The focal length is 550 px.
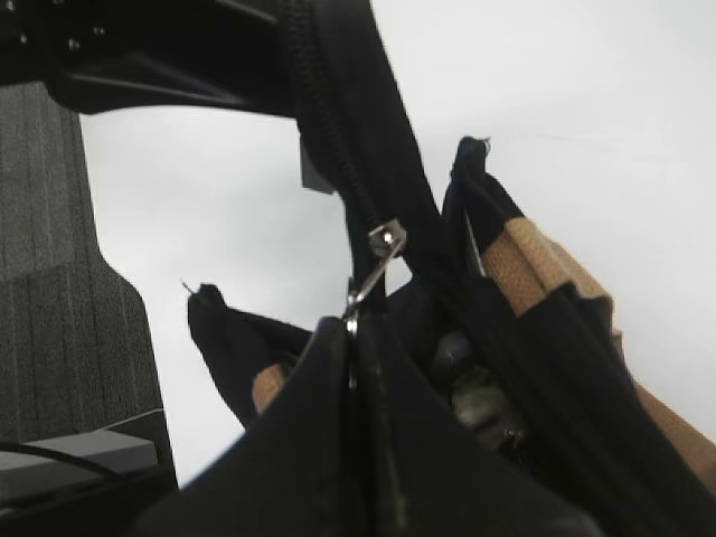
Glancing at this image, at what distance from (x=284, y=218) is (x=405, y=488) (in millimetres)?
347

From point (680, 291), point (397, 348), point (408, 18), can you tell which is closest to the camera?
point (397, 348)

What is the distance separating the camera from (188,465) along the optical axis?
32.0 centimetres

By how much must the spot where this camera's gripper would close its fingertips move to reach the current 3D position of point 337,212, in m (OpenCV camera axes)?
(-0.016, -0.052, 0.278)

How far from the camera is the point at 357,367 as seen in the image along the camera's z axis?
10.7cm

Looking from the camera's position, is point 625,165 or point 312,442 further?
point 625,165

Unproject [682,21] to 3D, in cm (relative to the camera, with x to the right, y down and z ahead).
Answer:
(26.2, -18.4, 44.9)

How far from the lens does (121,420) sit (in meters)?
1.182

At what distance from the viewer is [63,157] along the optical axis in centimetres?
158.8

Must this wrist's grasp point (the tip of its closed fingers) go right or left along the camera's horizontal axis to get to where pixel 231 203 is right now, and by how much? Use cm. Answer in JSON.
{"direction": "left", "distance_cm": 9.6}

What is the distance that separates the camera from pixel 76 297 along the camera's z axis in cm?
134.6

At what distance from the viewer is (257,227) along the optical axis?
399 mm

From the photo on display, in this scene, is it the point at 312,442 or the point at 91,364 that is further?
the point at 91,364

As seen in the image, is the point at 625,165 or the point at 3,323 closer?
the point at 625,165

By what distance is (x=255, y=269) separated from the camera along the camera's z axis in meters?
0.381

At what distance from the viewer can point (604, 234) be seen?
365 millimetres

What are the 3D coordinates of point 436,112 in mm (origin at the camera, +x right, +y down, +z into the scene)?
(60, -106, 430)

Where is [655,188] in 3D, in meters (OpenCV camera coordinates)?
(0.201, -0.041, 0.378)

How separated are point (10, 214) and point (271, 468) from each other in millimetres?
1715

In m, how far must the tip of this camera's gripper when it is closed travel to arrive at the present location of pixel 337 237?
0.269

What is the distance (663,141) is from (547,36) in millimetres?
132

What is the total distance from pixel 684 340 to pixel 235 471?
1.086 ft

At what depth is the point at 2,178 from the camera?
156.9cm

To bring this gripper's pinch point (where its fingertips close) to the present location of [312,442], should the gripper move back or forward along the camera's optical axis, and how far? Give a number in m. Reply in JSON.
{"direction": "back", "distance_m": 0.048}

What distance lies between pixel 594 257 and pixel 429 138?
0.147m

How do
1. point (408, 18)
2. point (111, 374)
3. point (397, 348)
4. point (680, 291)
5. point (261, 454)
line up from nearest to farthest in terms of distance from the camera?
point (261, 454)
point (397, 348)
point (680, 291)
point (408, 18)
point (111, 374)

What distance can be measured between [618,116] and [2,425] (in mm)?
1341
